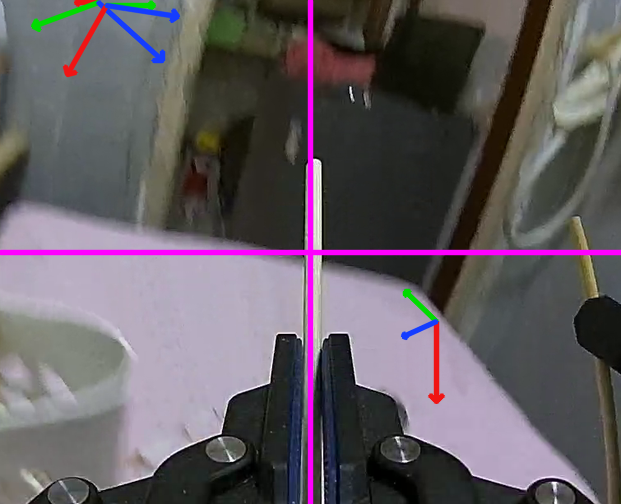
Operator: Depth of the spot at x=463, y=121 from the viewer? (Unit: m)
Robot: Roughly 1.35 m.
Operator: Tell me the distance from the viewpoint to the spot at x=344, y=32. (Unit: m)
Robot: Close to 2.00 m.
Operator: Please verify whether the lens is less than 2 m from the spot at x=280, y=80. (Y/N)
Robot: Y
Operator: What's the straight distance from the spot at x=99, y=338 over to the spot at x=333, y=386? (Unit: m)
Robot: About 0.11 m.
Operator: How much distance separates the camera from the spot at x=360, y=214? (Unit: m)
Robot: I'd estimate 1.38 m.
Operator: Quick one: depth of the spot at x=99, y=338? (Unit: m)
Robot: The depth is 0.18 m.
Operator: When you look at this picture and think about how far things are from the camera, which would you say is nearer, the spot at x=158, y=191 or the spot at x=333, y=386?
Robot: The spot at x=333, y=386.
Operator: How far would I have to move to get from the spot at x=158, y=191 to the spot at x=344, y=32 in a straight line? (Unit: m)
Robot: Around 1.48 m.
